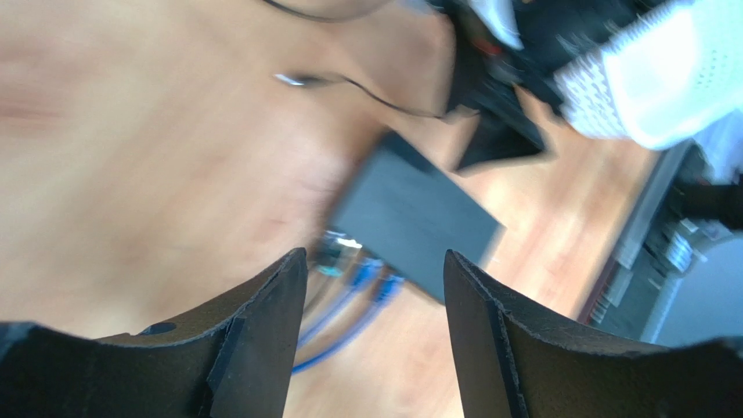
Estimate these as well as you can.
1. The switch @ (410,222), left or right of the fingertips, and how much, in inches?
1.2 to the right
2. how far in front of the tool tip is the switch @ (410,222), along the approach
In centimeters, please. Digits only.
12.9
